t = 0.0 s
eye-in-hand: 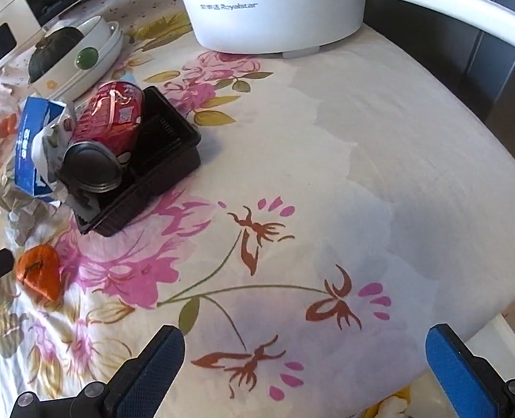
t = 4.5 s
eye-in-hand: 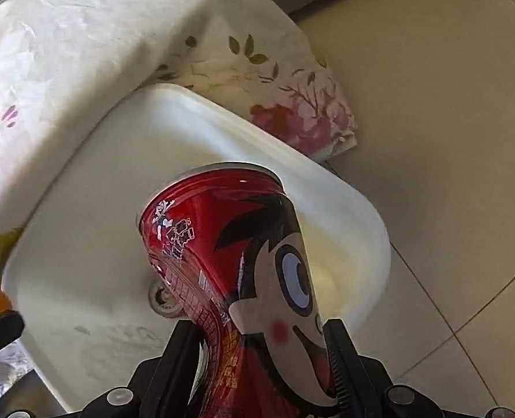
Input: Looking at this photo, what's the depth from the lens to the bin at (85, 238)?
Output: around 279 millimetres
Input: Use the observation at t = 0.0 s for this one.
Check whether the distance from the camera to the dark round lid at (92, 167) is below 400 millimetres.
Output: yes
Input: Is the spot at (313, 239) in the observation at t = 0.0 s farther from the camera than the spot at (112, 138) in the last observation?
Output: no
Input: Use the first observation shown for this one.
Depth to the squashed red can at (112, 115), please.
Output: around 204 millimetres
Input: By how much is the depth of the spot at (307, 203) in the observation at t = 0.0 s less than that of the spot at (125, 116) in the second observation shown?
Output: 41 millimetres
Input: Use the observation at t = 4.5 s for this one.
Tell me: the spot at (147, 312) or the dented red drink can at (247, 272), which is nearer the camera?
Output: the dented red drink can at (247, 272)
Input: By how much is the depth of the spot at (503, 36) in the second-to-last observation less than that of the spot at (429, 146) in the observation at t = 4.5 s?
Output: 286 millimetres
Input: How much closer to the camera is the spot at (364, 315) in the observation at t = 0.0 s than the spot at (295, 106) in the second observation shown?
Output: 161 millimetres
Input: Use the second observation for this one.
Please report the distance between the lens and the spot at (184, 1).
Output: around 201 millimetres
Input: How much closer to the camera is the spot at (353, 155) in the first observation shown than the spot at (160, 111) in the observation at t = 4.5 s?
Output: 41 millimetres
